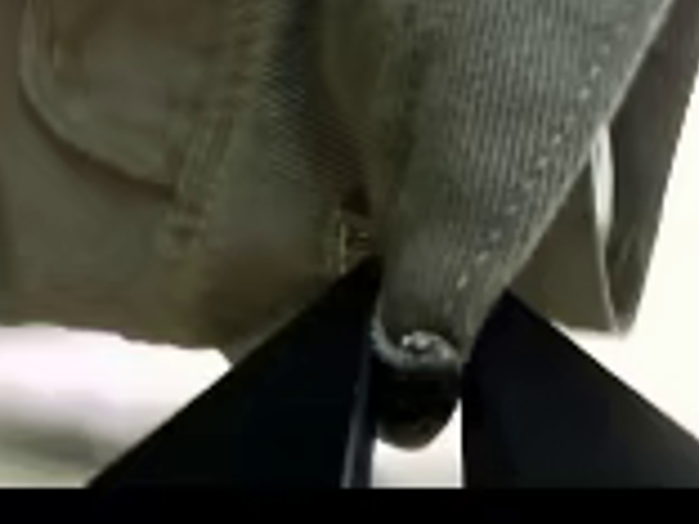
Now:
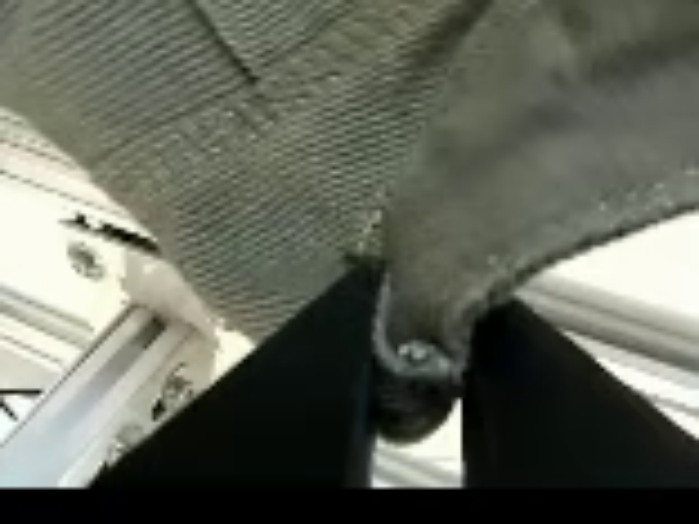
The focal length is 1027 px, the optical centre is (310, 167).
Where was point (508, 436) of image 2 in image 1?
on the gripper
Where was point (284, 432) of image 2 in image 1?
on the gripper
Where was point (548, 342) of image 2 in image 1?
on the gripper
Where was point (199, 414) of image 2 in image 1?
on the gripper
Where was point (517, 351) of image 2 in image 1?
on the gripper
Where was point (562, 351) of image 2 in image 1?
on the gripper
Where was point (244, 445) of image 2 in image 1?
on the gripper
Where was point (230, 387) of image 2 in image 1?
on the gripper
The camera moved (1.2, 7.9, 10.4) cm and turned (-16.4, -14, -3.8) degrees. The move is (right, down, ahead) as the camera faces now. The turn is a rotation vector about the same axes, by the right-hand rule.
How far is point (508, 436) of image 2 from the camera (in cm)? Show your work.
In image 1: it moves with the camera, so can't triangulate
Estimated depth ≈ 11.2 cm
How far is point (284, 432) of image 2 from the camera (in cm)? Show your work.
In image 1: it moves with the camera, so can't triangulate
Estimated depth ≈ 10.3 cm
